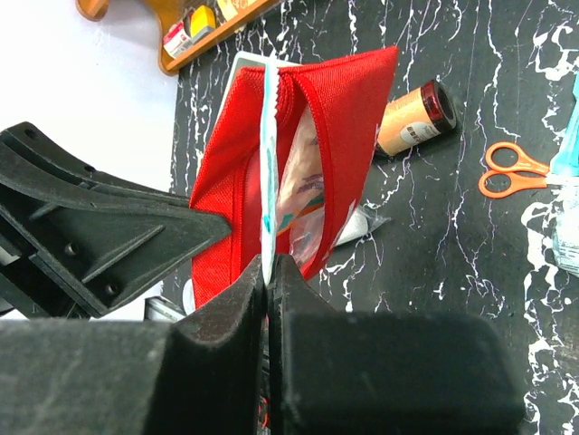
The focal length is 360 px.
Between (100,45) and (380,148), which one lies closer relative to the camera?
(380,148)

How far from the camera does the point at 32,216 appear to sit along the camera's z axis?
0.556 ft

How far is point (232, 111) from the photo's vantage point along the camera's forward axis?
15.3 centimetres

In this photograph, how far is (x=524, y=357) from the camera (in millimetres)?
31

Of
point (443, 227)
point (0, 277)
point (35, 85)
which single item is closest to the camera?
point (0, 277)

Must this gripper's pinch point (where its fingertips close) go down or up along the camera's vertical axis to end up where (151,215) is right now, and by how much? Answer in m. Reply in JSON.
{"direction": "up", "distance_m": 0.020}

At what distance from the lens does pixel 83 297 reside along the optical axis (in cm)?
18.5

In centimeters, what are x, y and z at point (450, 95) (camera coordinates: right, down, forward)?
(14.4, -11.2, 31.6)

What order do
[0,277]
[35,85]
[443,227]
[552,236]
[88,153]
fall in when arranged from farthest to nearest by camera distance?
[88,153] > [35,85] > [443,227] > [552,236] > [0,277]

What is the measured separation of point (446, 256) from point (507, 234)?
5.2cm

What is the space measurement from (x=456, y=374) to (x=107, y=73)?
694 millimetres

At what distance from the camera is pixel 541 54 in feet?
0.89

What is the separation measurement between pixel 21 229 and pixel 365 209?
29.1cm

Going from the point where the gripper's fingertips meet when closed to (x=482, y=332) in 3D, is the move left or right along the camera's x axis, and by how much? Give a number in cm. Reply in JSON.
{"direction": "right", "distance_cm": 2.6}

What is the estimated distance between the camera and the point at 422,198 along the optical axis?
330 millimetres

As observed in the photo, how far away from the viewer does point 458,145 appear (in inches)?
12.22

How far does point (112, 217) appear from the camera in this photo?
182 mm

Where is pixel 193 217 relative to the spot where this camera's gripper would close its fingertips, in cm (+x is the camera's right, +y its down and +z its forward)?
(-4.3, -1.9, 4.0)

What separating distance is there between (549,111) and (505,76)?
4.5cm

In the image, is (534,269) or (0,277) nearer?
(0,277)

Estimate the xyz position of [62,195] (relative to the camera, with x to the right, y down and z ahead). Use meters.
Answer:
(-0.108, -0.012, 0.167)

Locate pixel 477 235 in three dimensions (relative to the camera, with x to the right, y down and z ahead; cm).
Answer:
(15.8, 1.2, 29.8)

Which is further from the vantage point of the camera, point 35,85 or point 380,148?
point 35,85

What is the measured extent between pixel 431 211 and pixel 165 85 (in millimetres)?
548

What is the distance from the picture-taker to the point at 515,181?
0.28 m

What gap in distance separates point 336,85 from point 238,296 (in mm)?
113

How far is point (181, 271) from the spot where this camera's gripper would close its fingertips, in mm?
512
